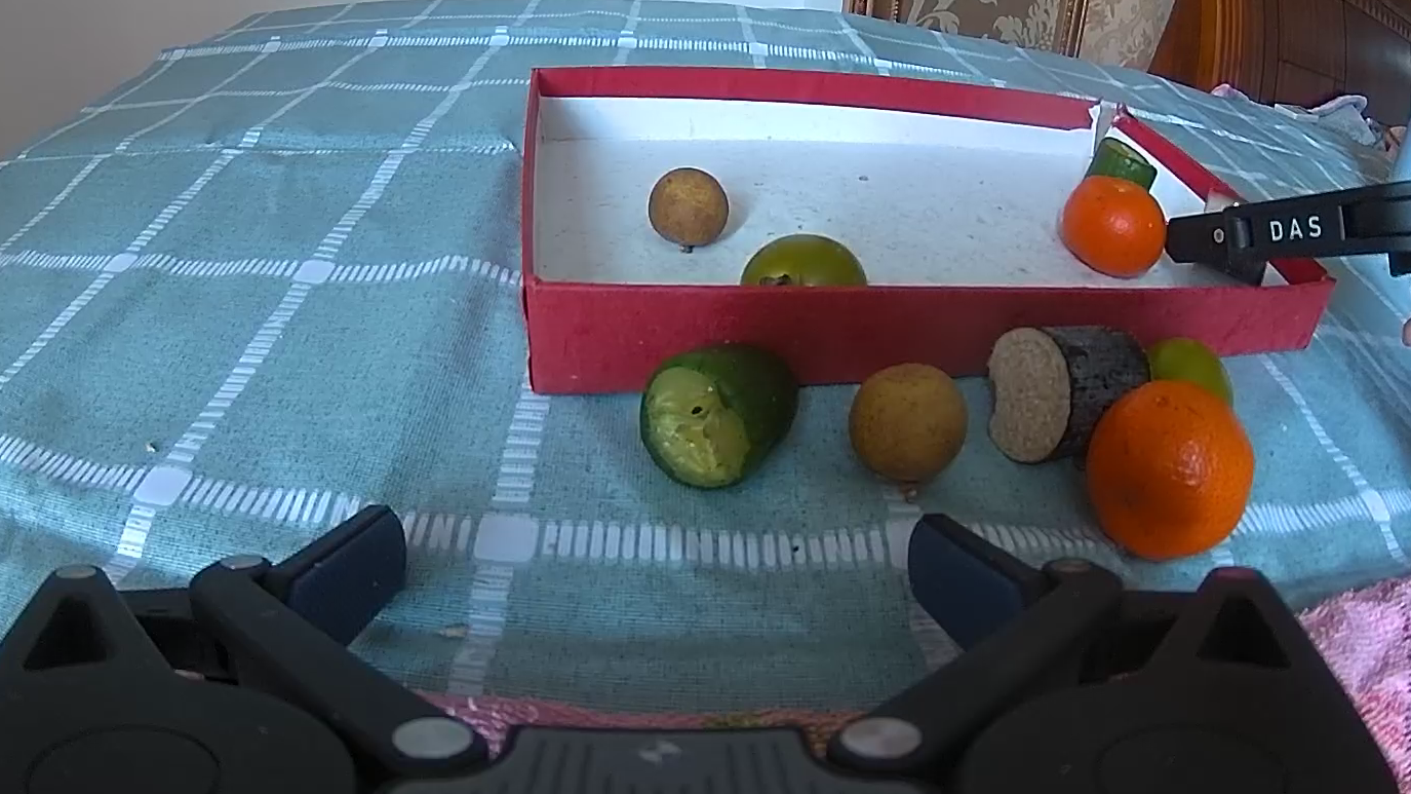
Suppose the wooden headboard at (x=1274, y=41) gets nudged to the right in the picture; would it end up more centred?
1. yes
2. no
2
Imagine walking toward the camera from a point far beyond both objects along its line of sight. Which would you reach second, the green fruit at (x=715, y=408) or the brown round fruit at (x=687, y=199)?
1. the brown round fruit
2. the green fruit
2
